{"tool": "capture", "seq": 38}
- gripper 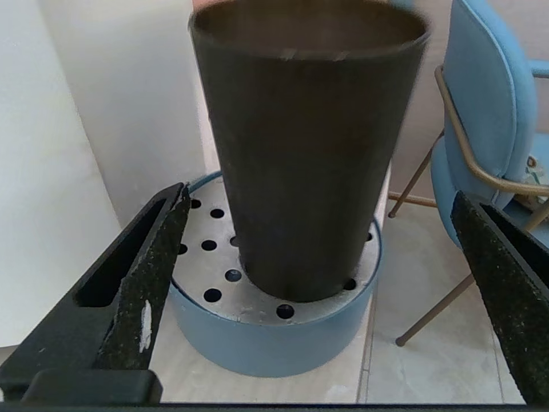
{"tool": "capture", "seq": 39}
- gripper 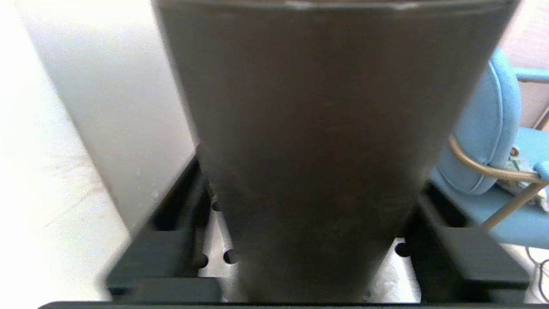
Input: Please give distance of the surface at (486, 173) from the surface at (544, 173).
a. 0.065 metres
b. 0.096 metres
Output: b
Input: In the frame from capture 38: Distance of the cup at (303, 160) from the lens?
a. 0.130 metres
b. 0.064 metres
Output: a
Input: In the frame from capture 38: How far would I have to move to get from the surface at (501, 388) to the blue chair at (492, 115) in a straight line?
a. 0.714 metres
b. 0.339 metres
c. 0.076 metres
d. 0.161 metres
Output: a
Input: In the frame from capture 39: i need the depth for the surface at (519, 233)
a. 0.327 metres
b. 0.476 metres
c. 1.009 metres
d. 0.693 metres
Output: d
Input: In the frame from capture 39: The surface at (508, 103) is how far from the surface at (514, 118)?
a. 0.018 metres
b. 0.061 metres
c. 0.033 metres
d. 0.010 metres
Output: c
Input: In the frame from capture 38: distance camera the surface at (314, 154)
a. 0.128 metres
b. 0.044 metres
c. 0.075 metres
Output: a
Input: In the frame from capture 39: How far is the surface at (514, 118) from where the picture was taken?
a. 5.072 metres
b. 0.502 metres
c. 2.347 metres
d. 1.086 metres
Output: b
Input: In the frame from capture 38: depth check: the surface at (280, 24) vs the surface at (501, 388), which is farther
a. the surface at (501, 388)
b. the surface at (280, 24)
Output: a
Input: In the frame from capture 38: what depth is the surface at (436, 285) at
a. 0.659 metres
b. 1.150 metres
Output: b
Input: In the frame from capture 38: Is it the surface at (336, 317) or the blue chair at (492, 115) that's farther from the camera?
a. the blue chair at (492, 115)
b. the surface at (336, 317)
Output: a
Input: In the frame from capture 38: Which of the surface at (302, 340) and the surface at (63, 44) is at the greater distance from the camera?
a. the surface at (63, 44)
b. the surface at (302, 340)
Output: b
